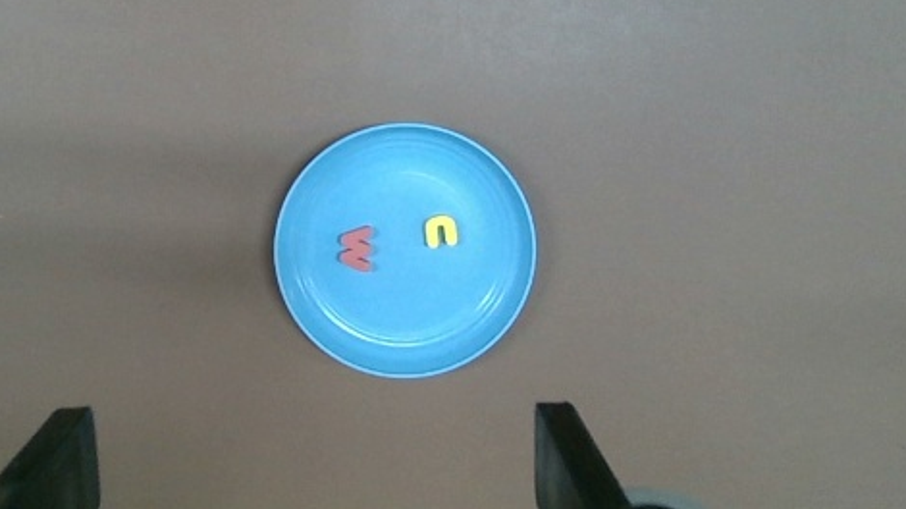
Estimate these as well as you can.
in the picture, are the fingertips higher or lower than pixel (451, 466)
higher
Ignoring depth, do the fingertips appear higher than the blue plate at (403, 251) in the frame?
no
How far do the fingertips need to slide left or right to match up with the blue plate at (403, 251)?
right 1.7 in
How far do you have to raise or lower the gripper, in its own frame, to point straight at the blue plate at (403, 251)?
down 2.8 in
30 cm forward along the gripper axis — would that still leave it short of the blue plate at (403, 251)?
yes
